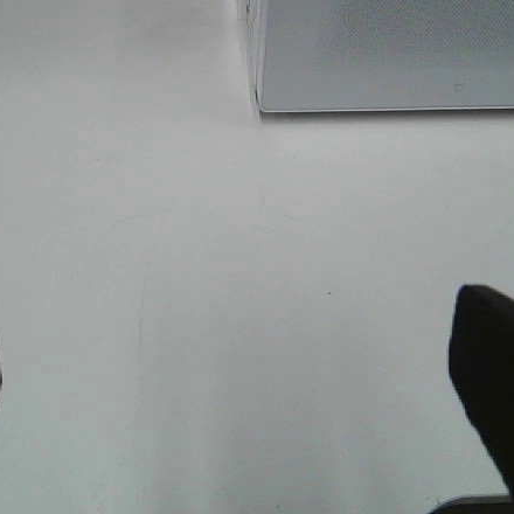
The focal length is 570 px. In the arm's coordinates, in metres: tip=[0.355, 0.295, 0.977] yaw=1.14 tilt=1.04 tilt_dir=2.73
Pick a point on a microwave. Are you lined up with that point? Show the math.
Microwave: at (426, 29)
Going straight down, the gripper lands: below the picture
Gap right in the picture ≈ 0.161 m
Gap up in the picture ≈ 0.352 m
Picture right, in the arm's axes = (cos(yaw), sin(yaw)) = (cos(1.14), sin(1.14)) = (0.418, 0.909)
Picture up, in the arm's axes = (-sin(yaw), cos(yaw)) = (-0.909, 0.418)
Move = gap right * picture right + gap up * picture up = 0.161 * (0.418, 0.909) + 0.352 * (-0.909, 0.418) = (-0.253, 0.293) m
Goal = tip + move = (0.355, 0.295) + (-0.253, 0.293) = (0.102, 0.588) m
Distance to move = sqrt((-0.253)^2 + 0.293^2) = 0.387 m
Lined up (within 0.02 m)? 0.387 >= 0.02, so no
